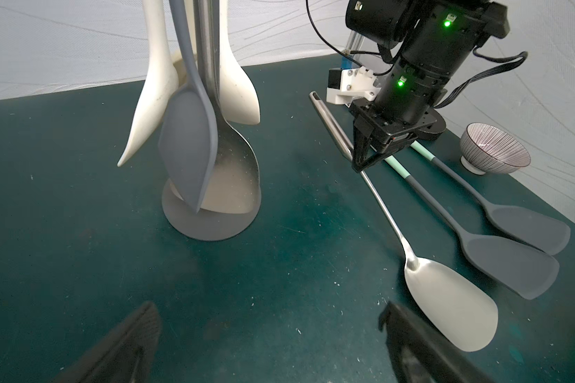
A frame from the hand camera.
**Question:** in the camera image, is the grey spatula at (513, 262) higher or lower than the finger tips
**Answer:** In the camera image, the grey spatula at (513, 262) appears higher than the finger tips.

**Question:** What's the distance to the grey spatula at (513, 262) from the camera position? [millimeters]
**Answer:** As far as I can tell, the grey spatula at (513, 262) is 312mm from the camera.

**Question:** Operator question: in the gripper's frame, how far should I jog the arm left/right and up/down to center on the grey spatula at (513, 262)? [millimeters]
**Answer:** The sideways and vertical offset from the gripper's axis to the grey spatula at (513, 262) is 323mm right and 140mm down.

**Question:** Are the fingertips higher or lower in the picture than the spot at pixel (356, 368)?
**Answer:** The fingertips are higher in the picture.

